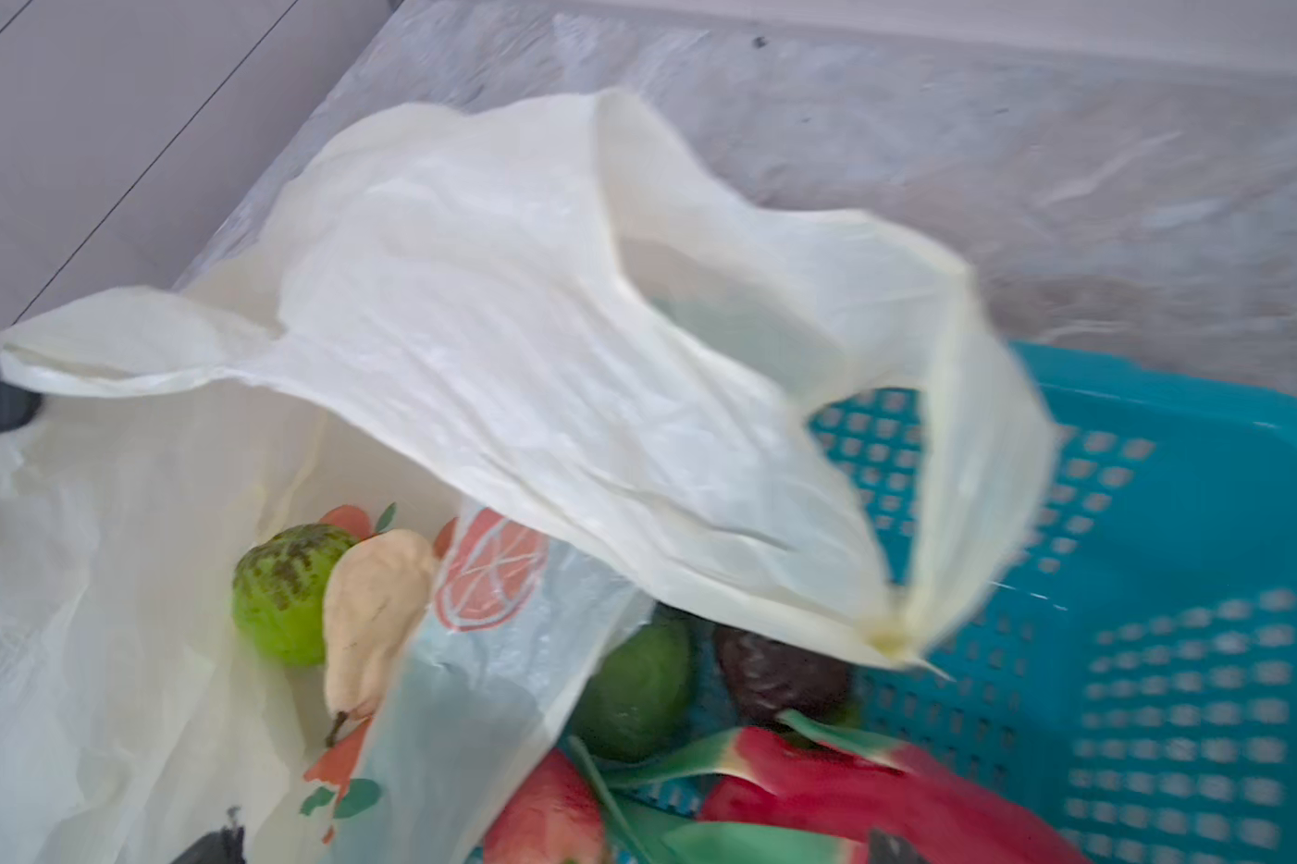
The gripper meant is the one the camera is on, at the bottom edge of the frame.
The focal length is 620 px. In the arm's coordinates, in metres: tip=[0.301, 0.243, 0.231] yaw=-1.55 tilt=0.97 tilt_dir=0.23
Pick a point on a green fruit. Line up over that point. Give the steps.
Green fruit: pixel (286, 568)
Spot straight below the gripper: (682, 845)
Gap right in the picture ≈ -0.185 m
Gap up in the picture ≈ 0.113 m
Picture right, in the arm's axes = (cos(yaw), sin(yaw)) = (cos(-1.55), sin(-1.55)) = (0.021, -1.000)
Picture up, in the arm's axes = (-sin(yaw), cos(yaw)) = (1.000, 0.021)
Move = gap right × picture right + gap up × picture up = -0.185 × (0.021, -1.000) + 0.113 × (1.000, 0.021) = (0.109, 0.187) m
Goal = tip + move = (0.301, 0.243) + (0.109, 0.187) = (0.410, 0.430) m
Length of the move = √(0.109² + 0.187²) = 0.216 m
Lined up before the move (within 0.02 m)? 0.216 ≥ 0.02, so no
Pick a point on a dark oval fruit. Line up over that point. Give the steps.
Dark oval fruit: pixel (773, 675)
Spot straight below the gripper: (682, 845)
Gap right in the picture ≈ 0.039 m
Gap up in the picture ≈ 0.055 m
Picture right, in the arm's axes = (cos(yaw), sin(yaw)) = (cos(-1.55), sin(-1.55)) = (0.021, -1.000)
Picture up, in the arm's axes = (-sin(yaw), cos(yaw)) = (1.000, 0.021)
Move = gap right × picture right + gap up × picture up = 0.039 × (0.021, -1.000) + 0.055 × (1.000, 0.021) = (0.056, -0.038) m
Goal = tip + move = (0.301, 0.243) + (0.056, -0.038) = (0.357, 0.205) m
Length of the move = √(0.056² + (-0.038)²) = 0.068 m
Lined up before the move (within 0.02 m)? 0.068 ≥ 0.02, so no
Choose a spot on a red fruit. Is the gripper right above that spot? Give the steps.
Red fruit: pixel (545, 849)
Spot straight below the gripper: (682, 845)
Gap right in the picture ≈ -0.048 m
Gap up in the picture ≈ -0.001 m
Picture right, in the arm's axes = (cos(yaw), sin(yaw)) = (cos(-1.55), sin(-1.55)) = (0.021, -1.000)
Picture up, in the arm's axes = (-sin(yaw), cos(yaw)) = (1.000, 0.021)
Move = gap right × picture right + gap up × picture up = -0.048 × (0.021, -1.000) + (-0.001) × (1.000, 0.021) = (-0.002, 0.048) m
Goal = tip + move = (0.301, 0.243) + (-0.002, 0.048) = (0.299, 0.291) m
Length of the move = √((-0.002)² + 0.048²) = 0.048 m
Lined up (within 0.02 m)? 0.048 ≥ 0.02, so no
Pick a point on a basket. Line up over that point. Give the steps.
Basket: pixel (1167, 691)
Spot straight below the gripper: (682, 845)
Gap right in the picture ≈ 0.168 m
Gap up in the picture ≈ 0.046 m
Picture right, in the arm's axes = (cos(yaw), sin(yaw)) = (cos(-1.55), sin(-1.55)) = (0.021, -1.000)
Picture up, in the arm's axes = (-sin(yaw), cos(yaw)) = (1.000, 0.021)
Move = gap right × picture right + gap up × picture up = 0.168 × (0.021, -1.000) + 0.046 × (1.000, 0.021) = (0.050, -0.167) m
Goal = tip + move = (0.301, 0.243) + (0.050, -0.167) = (0.351, 0.076) m
Length of the move = √(0.050² + (-0.167)²) = 0.174 m
Lined up before the move (within 0.02 m)? 0.174 ≥ 0.02, so no
